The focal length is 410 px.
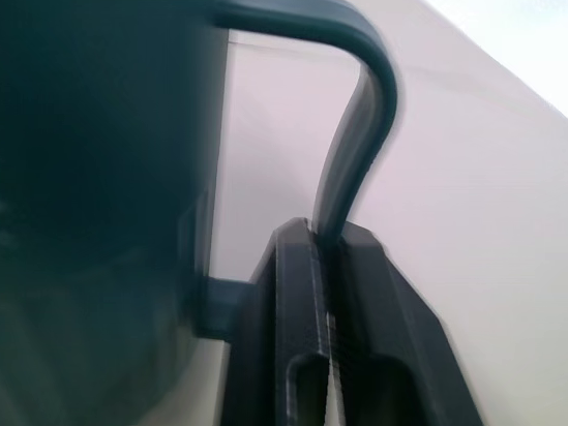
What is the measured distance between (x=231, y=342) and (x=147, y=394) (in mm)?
39

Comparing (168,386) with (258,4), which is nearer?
(258,4)

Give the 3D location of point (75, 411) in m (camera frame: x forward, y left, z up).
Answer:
(0.079, 0.042, -0.040)

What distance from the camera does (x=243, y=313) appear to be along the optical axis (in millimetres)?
65

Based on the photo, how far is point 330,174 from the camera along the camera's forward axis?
0.260ft

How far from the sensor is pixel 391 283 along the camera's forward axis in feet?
0.219

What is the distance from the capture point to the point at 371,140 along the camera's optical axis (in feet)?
0.221

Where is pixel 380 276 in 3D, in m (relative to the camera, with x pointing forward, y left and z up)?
(0.067, -0.016, -0.010)

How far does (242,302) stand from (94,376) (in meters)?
0.034

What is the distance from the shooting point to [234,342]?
0.202 ft

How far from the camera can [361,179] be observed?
72 mm

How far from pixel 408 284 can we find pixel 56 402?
6.9 cm

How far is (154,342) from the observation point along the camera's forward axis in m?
0.078

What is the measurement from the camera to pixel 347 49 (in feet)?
0.201

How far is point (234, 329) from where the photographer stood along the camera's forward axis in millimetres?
63

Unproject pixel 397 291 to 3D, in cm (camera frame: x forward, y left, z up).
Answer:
(6.6, -1.8, -1.2)

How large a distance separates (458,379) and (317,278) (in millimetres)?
26

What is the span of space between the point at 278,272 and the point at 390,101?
0.107 feet

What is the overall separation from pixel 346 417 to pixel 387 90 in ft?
0.172
